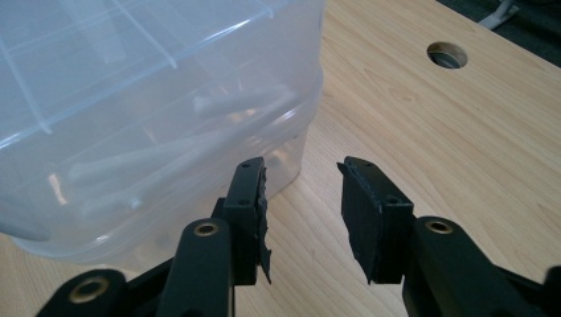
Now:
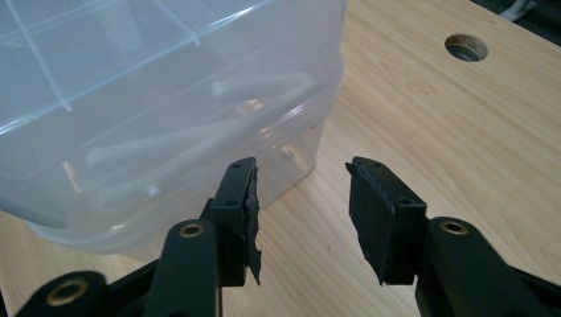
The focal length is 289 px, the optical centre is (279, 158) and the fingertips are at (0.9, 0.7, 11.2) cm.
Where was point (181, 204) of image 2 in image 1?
[167, 213]
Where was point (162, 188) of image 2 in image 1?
[145, 200]
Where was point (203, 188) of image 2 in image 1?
[187, 198]
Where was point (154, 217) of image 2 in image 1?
[138, 227]
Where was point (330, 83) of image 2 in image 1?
[310, 95]
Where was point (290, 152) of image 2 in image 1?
[274, 160]
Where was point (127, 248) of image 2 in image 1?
[113, 259]
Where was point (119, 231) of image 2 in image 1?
[104, 242]
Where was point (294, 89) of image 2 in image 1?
[274, 101]
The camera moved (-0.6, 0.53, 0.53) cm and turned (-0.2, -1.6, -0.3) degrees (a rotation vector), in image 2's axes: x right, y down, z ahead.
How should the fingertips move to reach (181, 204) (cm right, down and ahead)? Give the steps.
Match in image 1: (167, 213)
Lens distortion: small
Without the rotation = (167, 213) rotated by (0.2, 1.6, 0.3) degrees = (176, 211)
Shift in y = 211 - 204 = 7 px, too small to triangulate
Depth ≈ 14.9 cm
Right of the camera = (x - centre x) · depth / focal length = (181 - 279) · 14.9 / 289 = -5.1 cm
Down from the camera = (y - centre y) · depth / focal length = (204 - 158) · 14.9 / 289 = 2.4 cm
From the fingertips = (right, down, depth) - fingertips = (-5.1, 2.4, 14.9) - (0.9, 0.7, 11.2) = (-6.0, 1.7, 3.7) cm
Between the fingers? no
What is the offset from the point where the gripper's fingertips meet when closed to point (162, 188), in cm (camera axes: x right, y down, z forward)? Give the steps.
Match in image 1: (145, 200)
Lens distortion: small
Without the rotation = (145, 200) rotated by (0.2, 1.6, 0.3) degrees = (155, 198)
Shift in y = 198 - 188 = 10 px
Pixels from centre = 198 - 158 = 40 px
Depth = (focal length · move down - pixels from centre · move ahead) / shift = (289 · 0.53 - 40 · 0.53) / 10 = (153.17 - 21.2) / 10 = 131.97 / 10 = 13.2 cm
Right of the camera = (x - centre x) · depth / focal length = (162 - 279) · 13.2 / 289 = -5.3 cm
Down from the camera = (y - centre y) · depth / focal length = (188 - 158) · 13.2 / 289 = 1.4 cm
From the fingertips = (right, down, depth) - fingertips = (-5.3, 1.4, 13.2) - (0.9, 0.7, 11.2) = (-6.2, 0.7, 2.0) cm
Between the fingers? no
